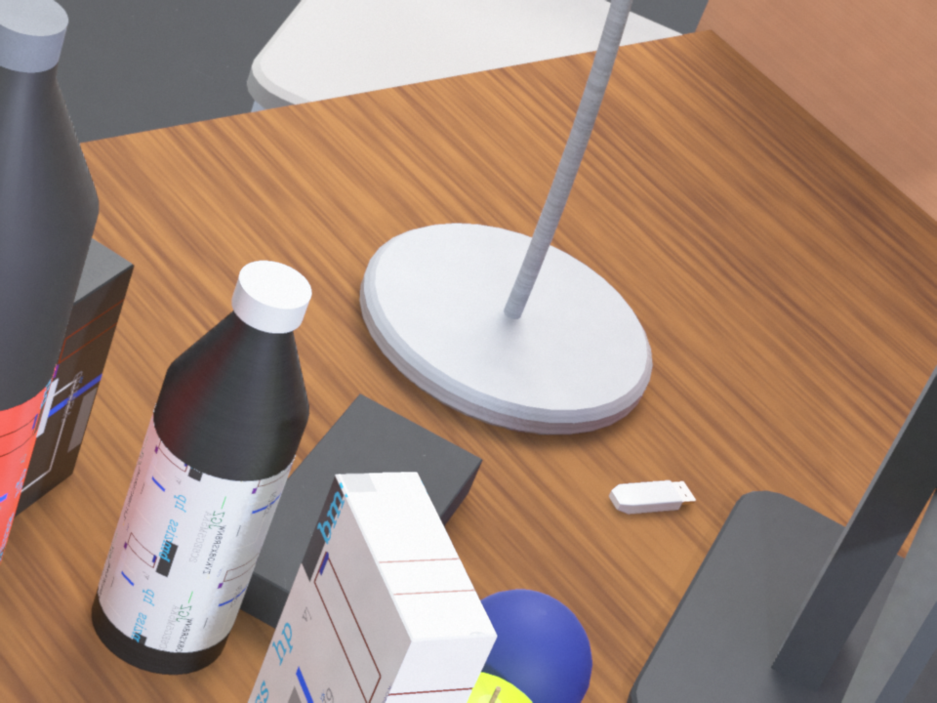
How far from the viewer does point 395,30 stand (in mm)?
2295

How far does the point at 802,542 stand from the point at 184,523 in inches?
15.49

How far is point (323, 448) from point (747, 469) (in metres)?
0.265

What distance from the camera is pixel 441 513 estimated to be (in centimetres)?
118.1

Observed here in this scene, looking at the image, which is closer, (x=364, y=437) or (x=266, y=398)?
(x=266, y=398)

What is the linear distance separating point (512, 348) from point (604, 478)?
0.091 m

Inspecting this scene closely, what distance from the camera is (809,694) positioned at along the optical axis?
3.896 feet

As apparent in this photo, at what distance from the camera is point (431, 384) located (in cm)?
128.2

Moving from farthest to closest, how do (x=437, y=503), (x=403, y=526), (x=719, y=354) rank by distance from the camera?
(x=719, y=354) → (x=437, y=503) → (x=403, y=526)

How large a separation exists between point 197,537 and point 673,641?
0.276 meters

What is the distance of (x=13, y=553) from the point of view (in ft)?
3.623

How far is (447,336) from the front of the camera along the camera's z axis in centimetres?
130.7

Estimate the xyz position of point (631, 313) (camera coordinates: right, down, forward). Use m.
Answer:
(0.093, -0.021, 1.379)

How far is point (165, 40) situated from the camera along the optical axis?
3031 mm

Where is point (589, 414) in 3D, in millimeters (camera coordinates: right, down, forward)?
(64, 34, 1297)

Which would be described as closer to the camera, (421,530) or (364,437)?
(421,530)

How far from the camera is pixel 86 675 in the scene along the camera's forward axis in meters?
1.061

